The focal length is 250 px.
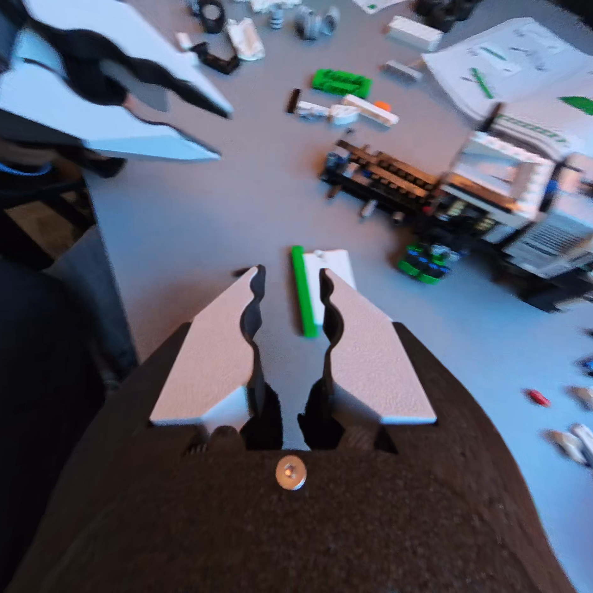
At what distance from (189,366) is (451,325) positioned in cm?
18.0

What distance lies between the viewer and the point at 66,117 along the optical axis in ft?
0.419

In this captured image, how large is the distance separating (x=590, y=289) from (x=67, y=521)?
246 millimetres

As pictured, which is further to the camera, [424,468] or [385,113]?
[385,113]

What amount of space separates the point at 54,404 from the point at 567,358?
387 millimetres

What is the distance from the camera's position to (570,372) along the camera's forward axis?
17.5 cm

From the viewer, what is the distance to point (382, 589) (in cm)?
3.7

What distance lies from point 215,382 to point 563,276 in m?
0.213

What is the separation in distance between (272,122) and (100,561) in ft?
0.961

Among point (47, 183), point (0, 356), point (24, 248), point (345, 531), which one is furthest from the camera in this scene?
point (24, 248)

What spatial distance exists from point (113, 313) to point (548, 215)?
40.2 centimetres

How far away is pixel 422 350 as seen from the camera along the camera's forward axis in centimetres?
8.2

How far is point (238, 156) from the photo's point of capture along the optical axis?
0.755 feet

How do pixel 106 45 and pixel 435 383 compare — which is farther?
pixel 106 45

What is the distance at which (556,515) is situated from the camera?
149 millimetres

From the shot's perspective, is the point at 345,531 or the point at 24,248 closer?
the point at 345,531

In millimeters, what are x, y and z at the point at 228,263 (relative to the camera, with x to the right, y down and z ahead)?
(-52, -26, 196)

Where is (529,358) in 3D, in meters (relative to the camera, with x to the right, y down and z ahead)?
(0.162, 0.043, 0.178)

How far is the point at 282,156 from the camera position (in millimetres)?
231

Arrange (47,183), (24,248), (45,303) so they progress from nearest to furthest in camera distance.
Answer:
(45,303) < (47,183) < (24,248)

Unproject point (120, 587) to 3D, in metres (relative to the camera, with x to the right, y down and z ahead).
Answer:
(-0.026, 0.042, 0.037)

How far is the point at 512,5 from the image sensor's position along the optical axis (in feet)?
1.040

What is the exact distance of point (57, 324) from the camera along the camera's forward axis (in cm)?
23.6
